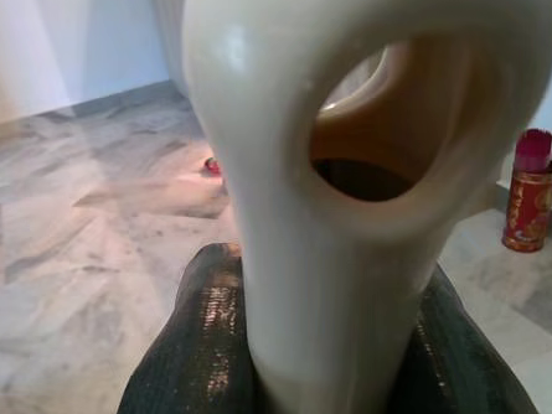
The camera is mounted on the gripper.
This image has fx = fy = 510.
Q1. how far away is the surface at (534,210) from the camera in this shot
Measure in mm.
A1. 1195 millimeters.

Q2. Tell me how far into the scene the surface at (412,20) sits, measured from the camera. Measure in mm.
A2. 49 millimeters.

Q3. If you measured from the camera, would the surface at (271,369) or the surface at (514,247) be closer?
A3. The surface at (271,369).

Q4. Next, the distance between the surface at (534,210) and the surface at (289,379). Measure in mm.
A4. 1289 millimeters.

